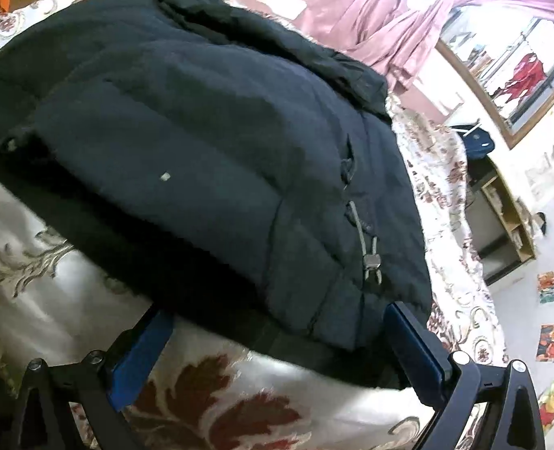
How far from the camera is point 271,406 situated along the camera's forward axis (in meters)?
0.105

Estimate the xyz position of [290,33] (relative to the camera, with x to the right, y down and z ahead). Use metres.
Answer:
(0.021, -0.287, 0.294)

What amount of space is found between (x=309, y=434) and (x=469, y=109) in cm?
171.5

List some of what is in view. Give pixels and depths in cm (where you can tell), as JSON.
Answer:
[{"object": "drawcord toggle", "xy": [370, 261]}, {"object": "window", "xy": [518, 65]}, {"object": "bedspread", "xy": [233, 412], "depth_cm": 9.7}]

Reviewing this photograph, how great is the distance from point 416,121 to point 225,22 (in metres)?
1.166

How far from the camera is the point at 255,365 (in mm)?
115

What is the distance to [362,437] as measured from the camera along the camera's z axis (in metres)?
0.101

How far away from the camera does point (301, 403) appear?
0.355ft

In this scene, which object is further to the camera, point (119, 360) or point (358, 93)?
point (358, 93)

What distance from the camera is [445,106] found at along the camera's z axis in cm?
111.3

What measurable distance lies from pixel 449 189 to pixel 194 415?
3.382 ft

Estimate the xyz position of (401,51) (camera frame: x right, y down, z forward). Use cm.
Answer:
(64.5, -90.8, 94.9)

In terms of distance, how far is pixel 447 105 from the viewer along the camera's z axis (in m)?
1.109

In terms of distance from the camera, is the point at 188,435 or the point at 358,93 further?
the point at 358,93

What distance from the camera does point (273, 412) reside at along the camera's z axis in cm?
10.3

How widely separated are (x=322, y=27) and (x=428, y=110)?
768mm

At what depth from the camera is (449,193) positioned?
775 mm

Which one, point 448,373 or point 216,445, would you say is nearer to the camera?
point 448,373
